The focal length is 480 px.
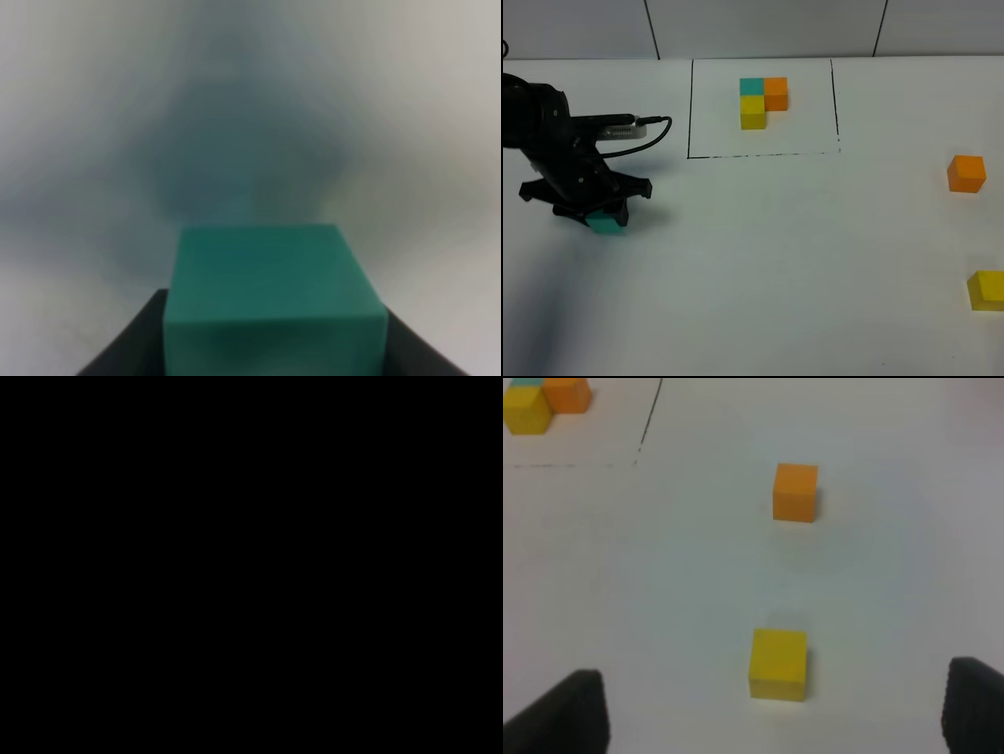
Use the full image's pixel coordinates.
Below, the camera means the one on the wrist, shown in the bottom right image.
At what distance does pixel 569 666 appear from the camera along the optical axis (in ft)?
1.055

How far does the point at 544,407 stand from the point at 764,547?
0.907 feet

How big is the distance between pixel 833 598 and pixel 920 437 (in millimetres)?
210

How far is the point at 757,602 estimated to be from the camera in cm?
34.9

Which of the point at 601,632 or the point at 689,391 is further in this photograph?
the point at 689,391

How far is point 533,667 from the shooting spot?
32.1cm

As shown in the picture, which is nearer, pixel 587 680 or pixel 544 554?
pixel 587 680

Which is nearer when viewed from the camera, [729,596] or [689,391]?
[729,596]

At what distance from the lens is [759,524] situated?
39.5 centimetres

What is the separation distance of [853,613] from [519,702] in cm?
23.0

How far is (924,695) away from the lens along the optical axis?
306 mm

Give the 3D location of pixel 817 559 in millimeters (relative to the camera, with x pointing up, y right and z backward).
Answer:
(6, 49, -373)

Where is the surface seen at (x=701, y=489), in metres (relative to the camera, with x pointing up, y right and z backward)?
(0.069, -0.047, -0.421)

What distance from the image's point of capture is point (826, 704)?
0.303 m

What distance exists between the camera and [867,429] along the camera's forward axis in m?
0.469

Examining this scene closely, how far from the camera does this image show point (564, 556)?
376 millimetres

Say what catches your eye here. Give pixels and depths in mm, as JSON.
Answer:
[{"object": "orange cube", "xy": [796, 492], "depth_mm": 370}, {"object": "yellow cube", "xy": [778, 664], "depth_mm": 288}]

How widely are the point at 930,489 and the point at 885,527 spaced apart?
0.208ft
